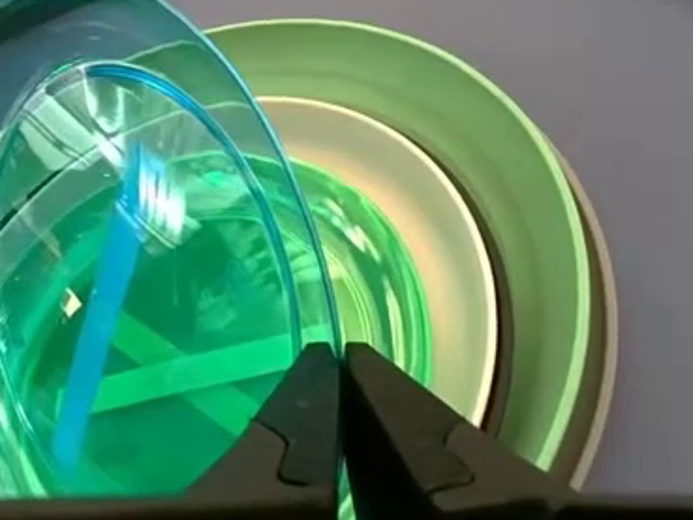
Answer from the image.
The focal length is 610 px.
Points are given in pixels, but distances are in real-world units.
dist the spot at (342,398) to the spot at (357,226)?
0.119m
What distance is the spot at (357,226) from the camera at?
0.200m
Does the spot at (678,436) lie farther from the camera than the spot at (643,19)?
no
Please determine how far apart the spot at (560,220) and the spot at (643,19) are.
0.151m
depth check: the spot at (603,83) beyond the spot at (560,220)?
yes
